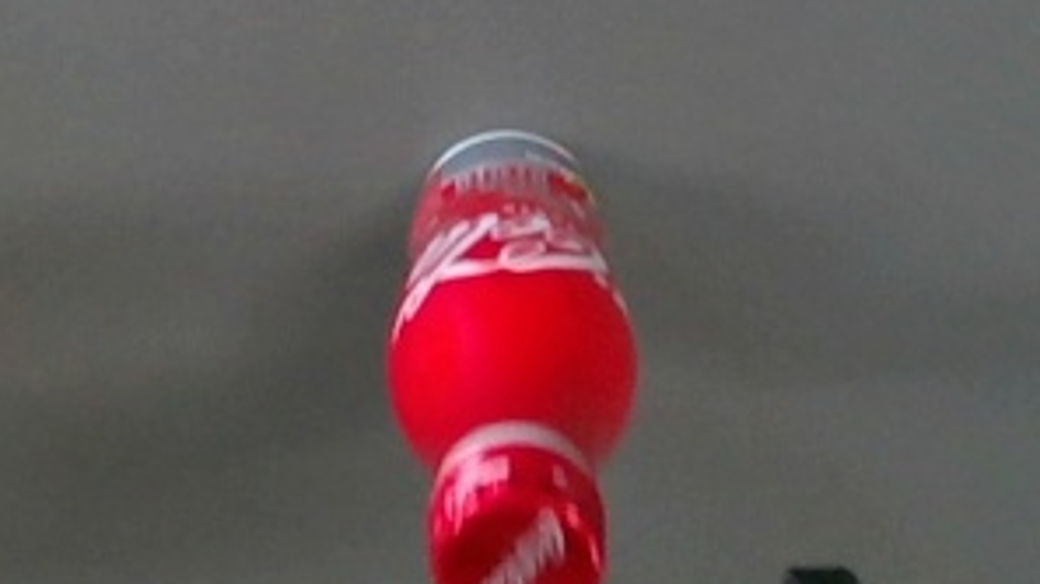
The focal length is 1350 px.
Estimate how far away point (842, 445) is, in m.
0.382
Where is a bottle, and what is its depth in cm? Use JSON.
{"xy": [516, 340], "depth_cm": 22.4}
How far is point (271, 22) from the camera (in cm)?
35.7
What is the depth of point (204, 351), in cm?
37.7
